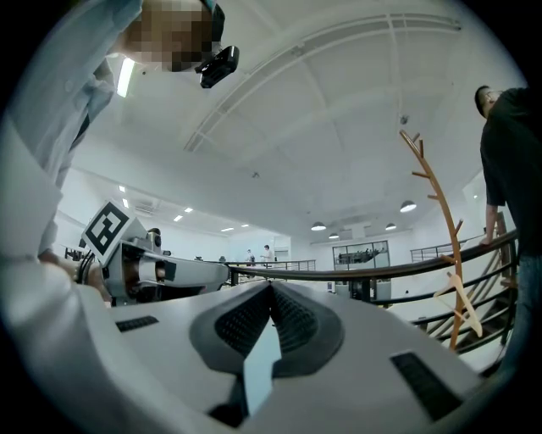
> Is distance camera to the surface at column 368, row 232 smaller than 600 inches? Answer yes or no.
Yes
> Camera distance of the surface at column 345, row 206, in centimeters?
546.1
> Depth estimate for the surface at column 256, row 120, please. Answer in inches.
92.6
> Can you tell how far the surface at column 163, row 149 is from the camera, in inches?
90.8
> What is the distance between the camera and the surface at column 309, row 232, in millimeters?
6786
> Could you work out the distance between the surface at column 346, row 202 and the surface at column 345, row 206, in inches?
11.5
